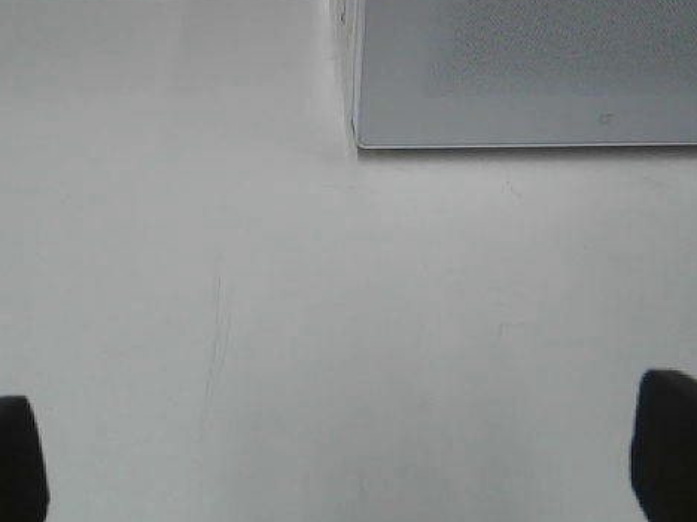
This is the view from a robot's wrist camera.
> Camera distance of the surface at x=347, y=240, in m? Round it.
Estimated at 0.49m.
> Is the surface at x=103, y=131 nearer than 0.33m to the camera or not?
no
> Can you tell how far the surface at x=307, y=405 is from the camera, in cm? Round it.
That's 41cm.
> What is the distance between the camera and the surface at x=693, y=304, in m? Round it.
It's 0.46m away.
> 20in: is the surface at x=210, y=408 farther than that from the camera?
no
